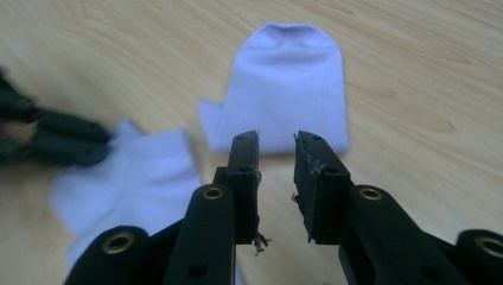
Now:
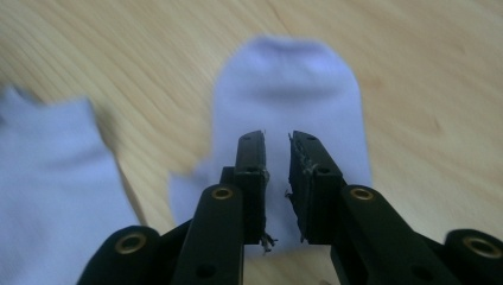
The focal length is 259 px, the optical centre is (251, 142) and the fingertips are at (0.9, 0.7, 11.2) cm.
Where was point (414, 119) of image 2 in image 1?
[428, 122]
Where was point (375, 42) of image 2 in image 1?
[386, 61]
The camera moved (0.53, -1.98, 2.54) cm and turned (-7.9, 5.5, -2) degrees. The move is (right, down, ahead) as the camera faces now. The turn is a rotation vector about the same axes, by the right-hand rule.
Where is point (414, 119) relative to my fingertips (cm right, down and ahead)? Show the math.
In image 1: (428, 122)
Lens distortion: small
With the camera's turn undone = (428, 122) rotated by (7.9, -5.5, 2) degrees = (398, 93)
Shift in y = 93 - 119 = -26 px
Pixels from centre = 93 - 142 = -49 px
Depth = (focal length · move down - pixels from centre · move ahead) / shift = (259 · (-1.98) - (-49) · 2.54) / (-26) = (-512.82 - (-124.46)) / (-26) = -388.36 / (-26) = 14.9 cm
Right of the camera ≈ 9.5 cm
Down from the camera ≈ -1.3 cm
Offset = (right, down, depth) - fingertips = (9.5, -1.3, 14.9) - (0.9, 0.7, 11.2) = (8.6, -2.0, 3.7) cm
Between the fingers? no
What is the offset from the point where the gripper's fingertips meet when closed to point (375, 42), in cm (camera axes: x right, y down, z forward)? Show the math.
In image 1: (386, 61)
Lens distortion: small
With the camera's turn undone = (386, 61) rotated by (7.9, -5.5, 2) degrees = (365, 29)
Shift in y = 29 - 42 = -13 px
Pixels from centre = 29 - 142 = -113 px
Depth = (focal length · move down - pixels from centre · move ahead) / shift = (259 · (-1.98) - (-113) · 2.54) / (-13) = (-512.82 - (-287.02)) / (-13) = -225.8 / (-13) = 17.4 cm
Right of the camera = (x - centre x) · depth / focal length = (375 - 251) · 17.4 / 259 = 8.3 cm
Down from the camera = (y - centre y) · depth / focal length = (42 - 142) · 17.4 / 259 = -6.7 cm
Offset = (right, down, depth) - fingertips = (8.3, -6.7, 17.4) - (0.9, 0.7, 11.2) = (7.4, -7.4, 6.2) cm
Between the fingers? no
